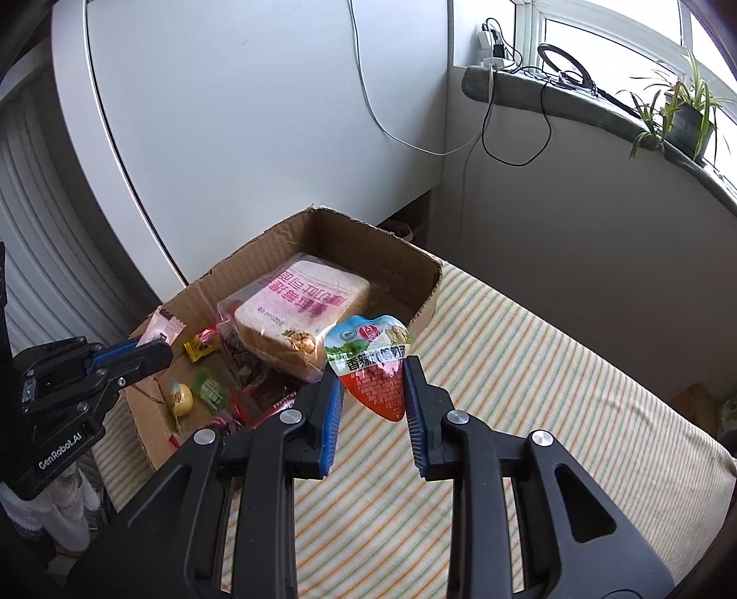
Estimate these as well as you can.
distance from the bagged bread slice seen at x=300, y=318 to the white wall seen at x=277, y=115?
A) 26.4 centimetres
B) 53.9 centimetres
A) 26.4 centimetres

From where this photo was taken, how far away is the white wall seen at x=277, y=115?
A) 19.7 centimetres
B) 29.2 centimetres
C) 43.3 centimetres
B) 29.2 centimetres

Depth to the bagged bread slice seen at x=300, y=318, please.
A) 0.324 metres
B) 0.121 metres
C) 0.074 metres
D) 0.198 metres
D) 0.198 metres

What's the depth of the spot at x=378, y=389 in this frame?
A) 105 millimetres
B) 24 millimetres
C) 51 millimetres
A) 105 millimetres

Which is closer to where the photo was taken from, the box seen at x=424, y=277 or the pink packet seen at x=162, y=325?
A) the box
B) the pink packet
B) the pink packet

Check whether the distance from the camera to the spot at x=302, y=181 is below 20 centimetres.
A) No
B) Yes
A) No

